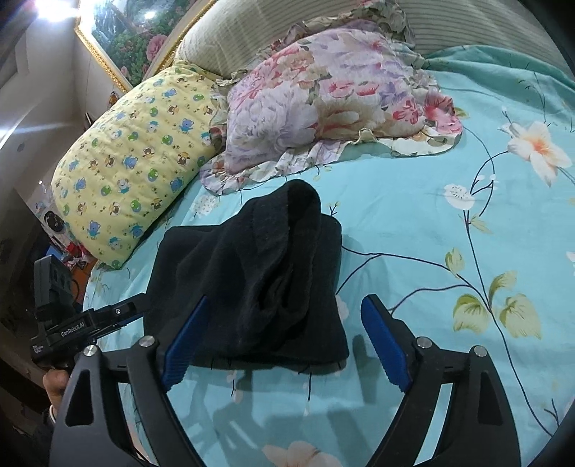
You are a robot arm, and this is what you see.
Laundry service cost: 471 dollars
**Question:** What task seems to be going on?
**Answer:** The gripper seems to be folding a dark piece of clothing on a bed.

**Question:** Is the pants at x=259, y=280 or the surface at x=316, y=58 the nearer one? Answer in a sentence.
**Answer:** From the camera's viewpoint, the closer of the pants at x=259, y=280 and the surface at x=316, y=58 is the pants at x=259, y=280.

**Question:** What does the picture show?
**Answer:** A folded black garment lies on a light blue floral bedsheet, with pillows and a bunched floral cloth behind it and black gripper fingers in front.

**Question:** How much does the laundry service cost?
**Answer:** The laundry service costs 471 dollars.

